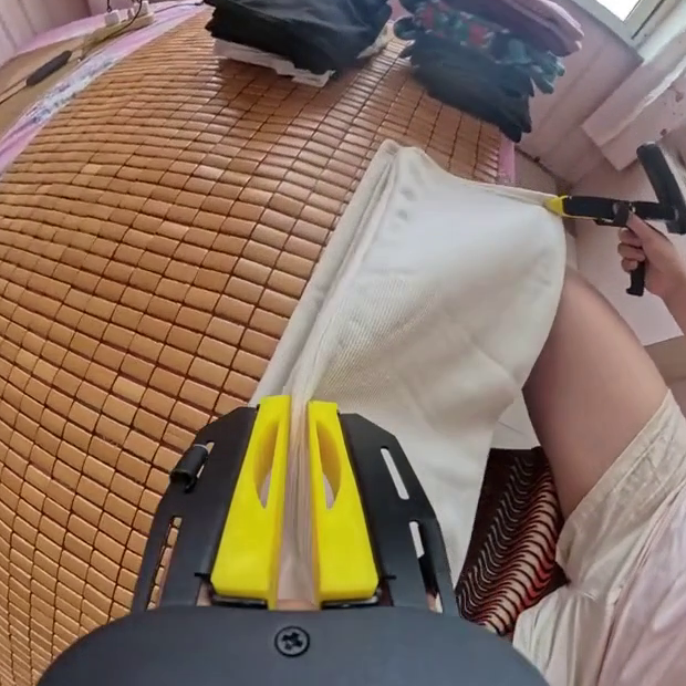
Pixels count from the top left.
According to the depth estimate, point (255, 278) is 0.340 meters from the camera.
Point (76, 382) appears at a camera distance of 0.272 meters.
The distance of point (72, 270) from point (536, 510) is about 0.703 meters.
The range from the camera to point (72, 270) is 0.305 meters.
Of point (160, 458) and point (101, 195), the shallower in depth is point (160, 458).
